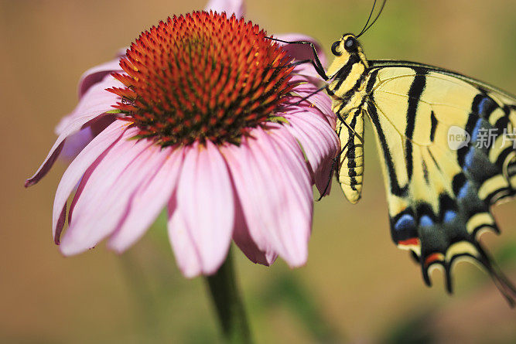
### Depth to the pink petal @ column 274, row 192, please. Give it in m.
0.112 m

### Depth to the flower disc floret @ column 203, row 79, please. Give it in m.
0.125 m

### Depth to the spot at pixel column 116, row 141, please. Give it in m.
0.124 m

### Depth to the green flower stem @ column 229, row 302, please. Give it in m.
0.124 m

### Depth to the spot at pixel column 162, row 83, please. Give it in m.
0.124 m

